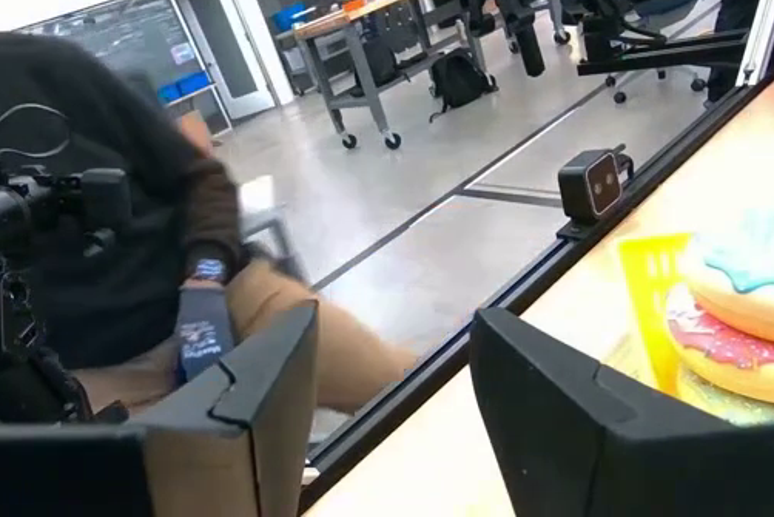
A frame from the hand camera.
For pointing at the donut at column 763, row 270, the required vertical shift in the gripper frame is down.
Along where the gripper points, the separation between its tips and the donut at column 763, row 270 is 8.1cm.
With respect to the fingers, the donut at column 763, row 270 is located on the right.
